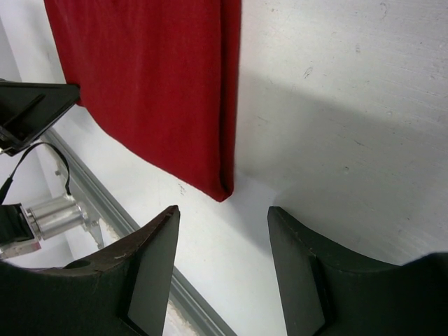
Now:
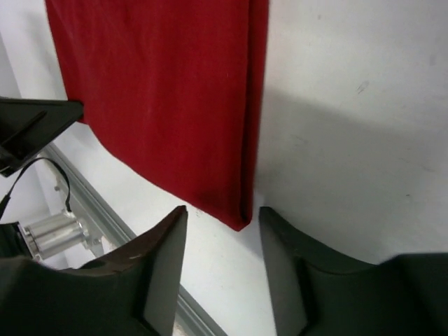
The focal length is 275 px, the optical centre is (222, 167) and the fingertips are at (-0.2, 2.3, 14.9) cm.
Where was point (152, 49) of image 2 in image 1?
[138, 28]
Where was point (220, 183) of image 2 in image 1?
[200, 154]
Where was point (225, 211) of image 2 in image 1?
[207, 182]
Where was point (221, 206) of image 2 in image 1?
[203, 177]
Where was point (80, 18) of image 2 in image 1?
[75, 1]
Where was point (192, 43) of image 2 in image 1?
[172, 21]
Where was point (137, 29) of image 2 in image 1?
[124, 9]
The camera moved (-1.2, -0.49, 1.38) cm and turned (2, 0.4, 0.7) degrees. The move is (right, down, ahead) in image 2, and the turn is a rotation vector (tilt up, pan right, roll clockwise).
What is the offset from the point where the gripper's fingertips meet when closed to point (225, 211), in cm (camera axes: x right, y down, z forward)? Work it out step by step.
In image 1: (207, 182)
Lens distortion: small
Without the rotation = (207, 182) rotated by (-2, -0.4, -0.7) degrees = (205, 192)
Disparity in x = 205 − 225 = -20 px
Pixels from centre = 205 − 222 = -17 px
Depth = (focal length × move right − pixels from centre × move ahead) / disparity = (275 × (-1.2) − (-17) × 1.38) / (-20) = (-330 − (-23.46)) / (-20) = -306.54 / (-20) = 15.3 cm
Right of the camera = (x − centre x) × depth / focal length = (225 − 222) × 15.3 / 275 = 0.2 cm
Down from the camera = (y − centre y) × depth / focal length = (211 − 167) × 15.3 / 275 = 2.4 cm
From the fingertips = (right, down, depth) − fingertips = (0.2, 2.4, 15.3) − (-0.2, 2.3, 14.9) = (0.4, 0.1, 0.4) cm
Would the fingertips close on that exact spot? yes
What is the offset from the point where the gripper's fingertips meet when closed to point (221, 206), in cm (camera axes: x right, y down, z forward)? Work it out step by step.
In image 1: (203, 177)
Lens distortion: small
Without the rotation = (203, 177) rotated by (-2, -0.4, -0.7) degrees = (201, 187)
Disparity in x = 201 − 221 = -20 px
Pixels from centre = 201 − 222 = -21 px
Depth = (focal length × move right − pixels from centre × move ahead) / disparity = (275 × (-1.2) − (-21) × 1.38) / (-20) = (-330 − (-28.98)) / (-20) = -301.02 / (-20) = 15.1 cm
Right of the camera = (x − centre x) × depth / focal length = (221 − 222) × 15.1 / 275 = -0.1 cm
Down from the camera = (y − centre y) × depth / focal length = (206 − 167) × 15.1 / 275 = 2.1 cm
From the fingertips = (right, down, depth) − fingertips = (-0.1, 2.1, 15.1) − (-0.2, 2.3, 14.9) = (0.1, -0.2, 0.2) cm
Would the fingertips close on that exact spot? yes
